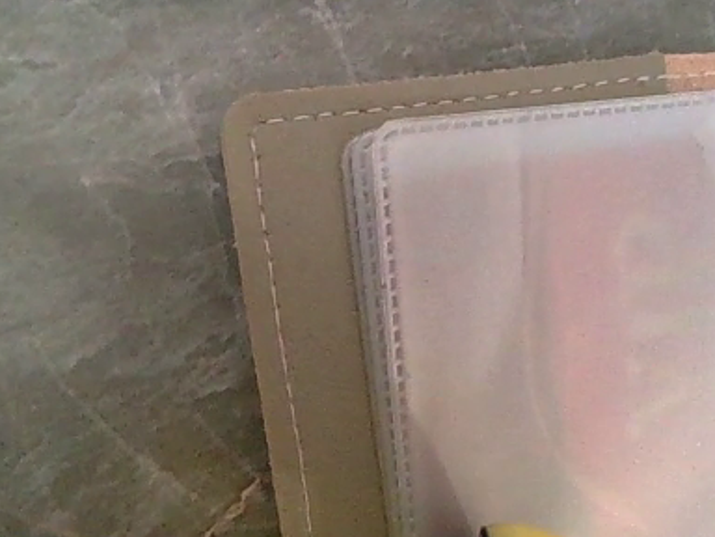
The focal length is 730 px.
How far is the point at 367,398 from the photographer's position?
3.75 inches

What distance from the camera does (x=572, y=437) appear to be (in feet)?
0.31

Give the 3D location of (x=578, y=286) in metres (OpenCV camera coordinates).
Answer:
(0.028, 0.002, 0.093)

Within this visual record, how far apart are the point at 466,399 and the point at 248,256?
0.109ft

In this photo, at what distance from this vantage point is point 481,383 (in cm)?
9.2

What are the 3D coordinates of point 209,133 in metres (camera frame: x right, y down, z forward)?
(-0.018, -0.017, 0.093)

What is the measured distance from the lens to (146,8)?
91 millimetres

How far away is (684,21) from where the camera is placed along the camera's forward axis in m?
0.11

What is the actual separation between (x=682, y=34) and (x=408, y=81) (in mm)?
43

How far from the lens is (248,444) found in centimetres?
9.5

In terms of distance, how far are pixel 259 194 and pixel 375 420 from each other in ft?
0.11

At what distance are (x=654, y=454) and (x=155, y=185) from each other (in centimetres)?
7.4

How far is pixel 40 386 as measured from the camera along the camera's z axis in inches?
3.51

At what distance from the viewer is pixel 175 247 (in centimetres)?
9.2

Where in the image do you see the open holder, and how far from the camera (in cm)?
(295, 314), 9.4 cm
